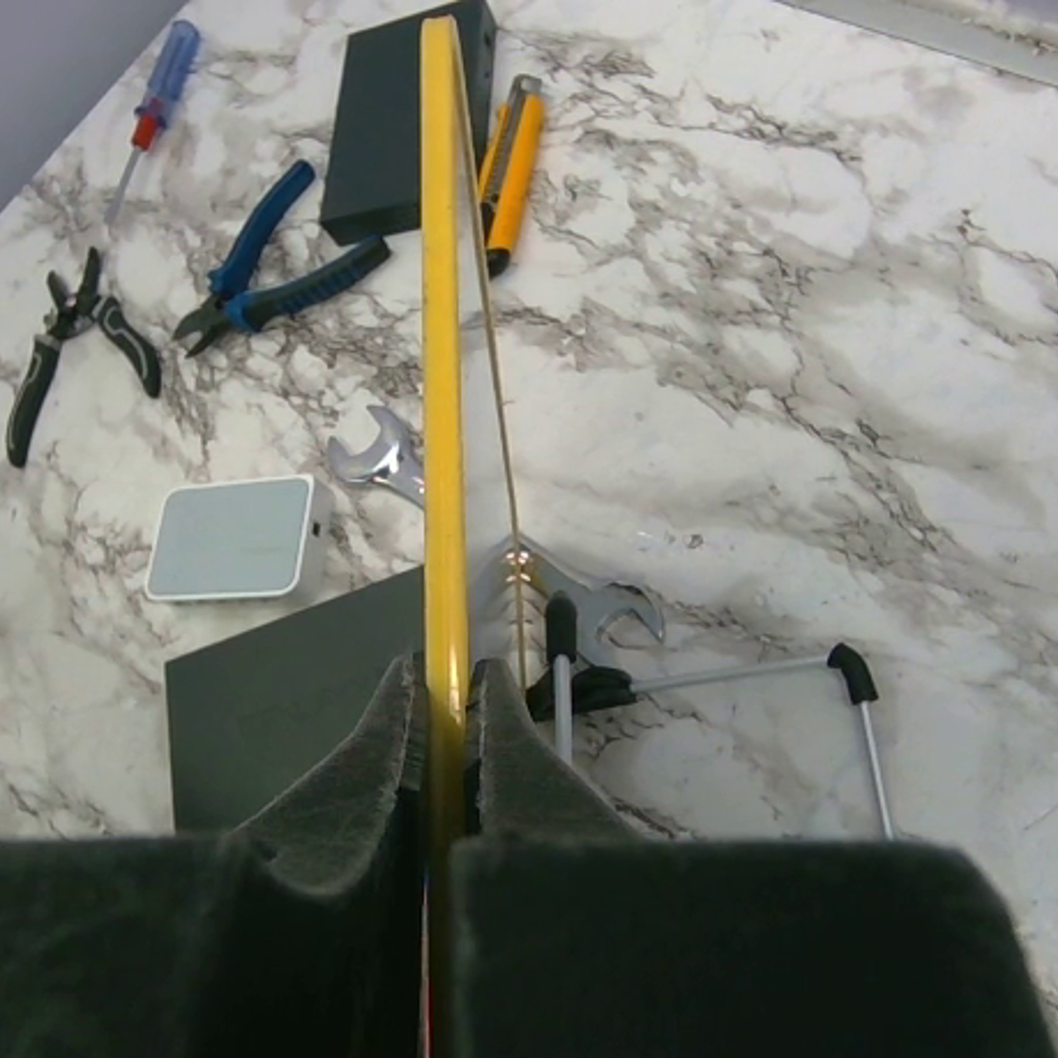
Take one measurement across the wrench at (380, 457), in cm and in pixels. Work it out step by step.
True size ~ 4.2 cm
Opposite edges: (372, 484), (394, 416)
Size in pixels = sqrt((394 - 372)**2 + (484 - 416)**2) = 71 px
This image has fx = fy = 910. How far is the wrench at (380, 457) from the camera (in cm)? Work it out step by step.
Distance = focal length * true size / size in pixels = 910 * 4.2 / 71 = 53.8 cm
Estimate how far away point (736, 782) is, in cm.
38.1
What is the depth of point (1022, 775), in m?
0.345
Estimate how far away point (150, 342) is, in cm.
61.2
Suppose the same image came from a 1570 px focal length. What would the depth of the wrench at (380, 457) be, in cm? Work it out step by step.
Distance = focal length * true size / size in pixels = 1570 * 4.2 / 71 = 92.9 cm
